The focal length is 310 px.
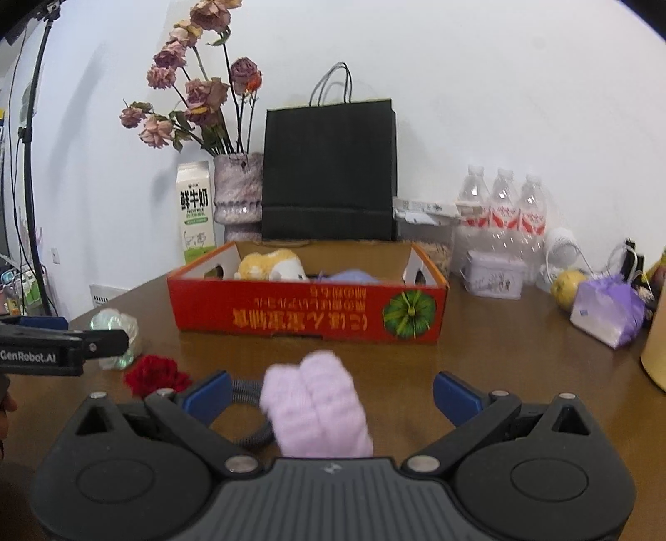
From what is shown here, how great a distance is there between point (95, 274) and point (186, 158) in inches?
28.09

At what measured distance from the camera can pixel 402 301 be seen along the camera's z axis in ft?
1.040

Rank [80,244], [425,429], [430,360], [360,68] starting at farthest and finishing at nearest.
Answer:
[80,244]
[360,68]
[430,360]
[425,429]

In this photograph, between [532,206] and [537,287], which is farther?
[537,287]

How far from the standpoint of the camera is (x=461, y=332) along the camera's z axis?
1.184 ft

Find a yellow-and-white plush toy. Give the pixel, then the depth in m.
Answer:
(271, 264), 0.475 m

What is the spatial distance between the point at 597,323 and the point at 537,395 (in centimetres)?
20.8

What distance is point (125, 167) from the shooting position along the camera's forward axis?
77.2 cm

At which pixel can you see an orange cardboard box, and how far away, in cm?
(308, 310), 33.1 cm

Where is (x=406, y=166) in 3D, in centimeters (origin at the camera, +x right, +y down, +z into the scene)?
(14.6, -27.1, 57.4)

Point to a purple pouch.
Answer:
(606,308)

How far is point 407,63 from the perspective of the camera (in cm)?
48.6

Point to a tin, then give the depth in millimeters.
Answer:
(493, 275), 465 millimeters

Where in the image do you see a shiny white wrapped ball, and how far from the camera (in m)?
[111,318], 0.268 m

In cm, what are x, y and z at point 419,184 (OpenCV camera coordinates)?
(17.4, -23.5, 57.9)

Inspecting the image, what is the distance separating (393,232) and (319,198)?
147 mm

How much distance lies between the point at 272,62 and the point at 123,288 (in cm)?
91.0

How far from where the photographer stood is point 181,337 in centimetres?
34.5

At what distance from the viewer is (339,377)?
0.191m

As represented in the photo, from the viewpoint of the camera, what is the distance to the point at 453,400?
111 millimetres

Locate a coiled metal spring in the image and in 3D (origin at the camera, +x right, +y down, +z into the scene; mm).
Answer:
[248, 414], at (-68, 92, 230)

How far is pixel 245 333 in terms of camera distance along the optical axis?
13.90 inches

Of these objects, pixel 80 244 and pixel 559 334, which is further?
pixel 80 244
